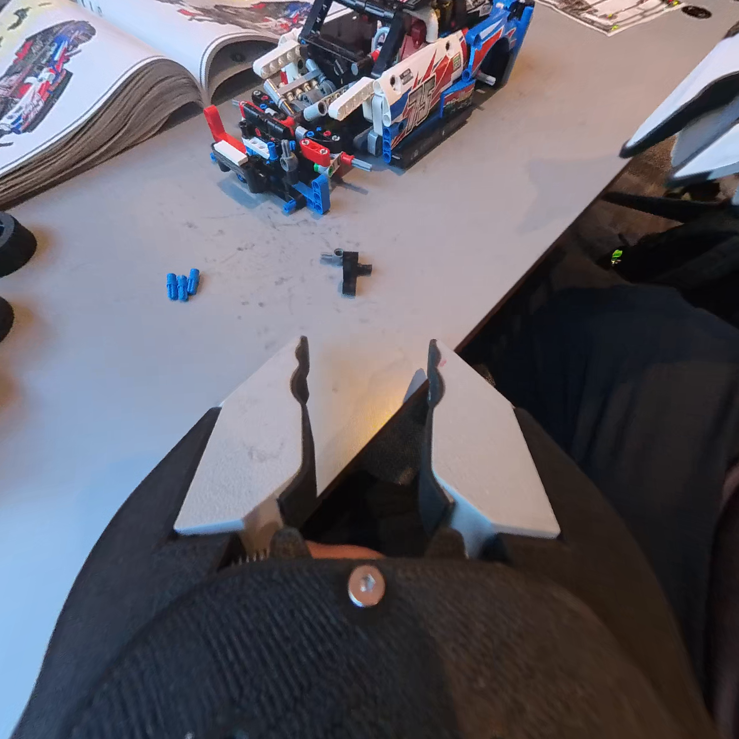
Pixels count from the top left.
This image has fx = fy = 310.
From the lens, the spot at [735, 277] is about 584 mm away.
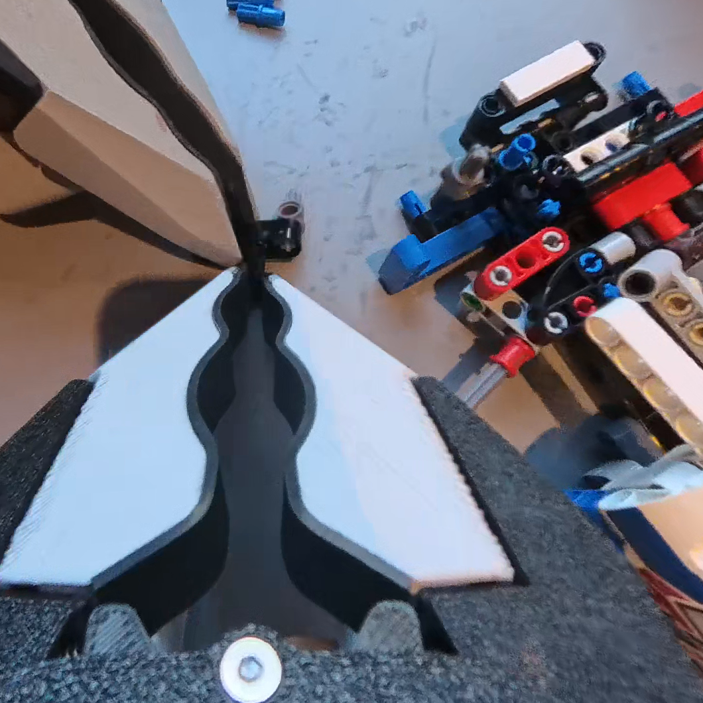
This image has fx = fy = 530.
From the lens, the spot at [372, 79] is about 172 mm away.
